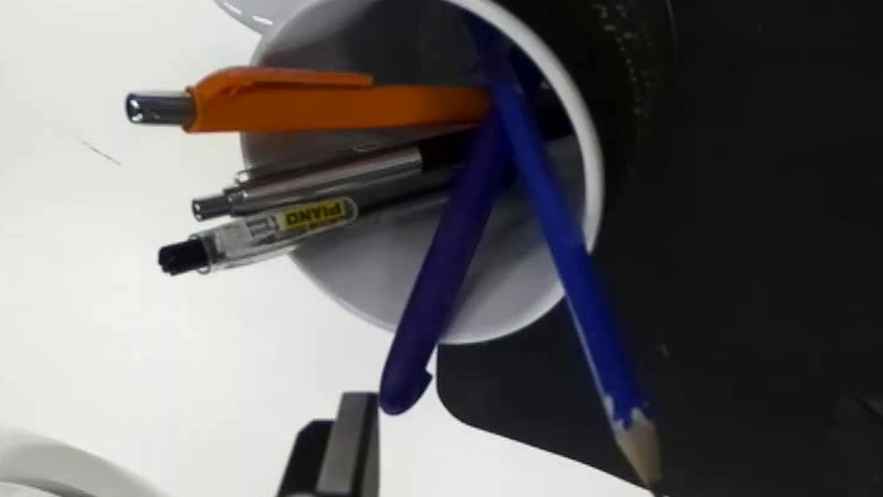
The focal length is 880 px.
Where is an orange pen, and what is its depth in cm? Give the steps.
Location: (343, 108)
Edges: (307, 70), (307, 132)
Size in the image = 132 - 70 = 62 px
Real size: about 1.4 cm
Distance from the camera = focal length * real size / size in the image = 880 * 1.4 / 62 = 19.9 cm
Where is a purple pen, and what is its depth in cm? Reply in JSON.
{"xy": [449, 255], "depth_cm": 21.5}
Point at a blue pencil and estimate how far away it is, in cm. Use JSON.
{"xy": [576, 255], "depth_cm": 18.1}
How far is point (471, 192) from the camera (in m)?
0.219
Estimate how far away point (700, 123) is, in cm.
27.1
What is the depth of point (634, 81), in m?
0.212
